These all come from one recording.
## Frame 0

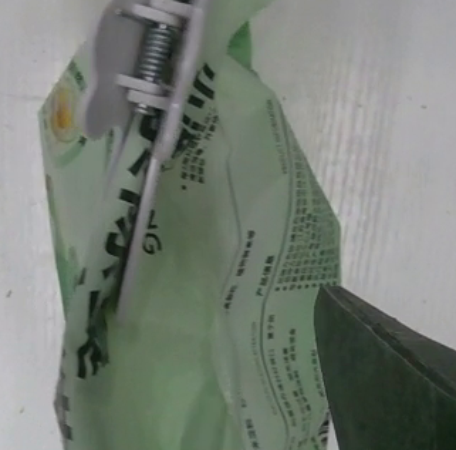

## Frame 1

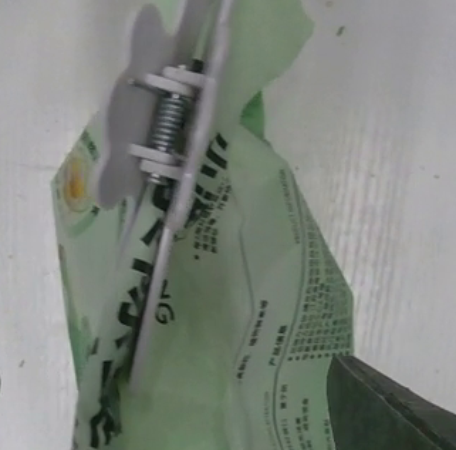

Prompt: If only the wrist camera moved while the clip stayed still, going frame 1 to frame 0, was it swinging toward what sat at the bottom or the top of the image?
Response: the bottom

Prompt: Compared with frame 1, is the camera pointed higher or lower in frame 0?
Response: lower

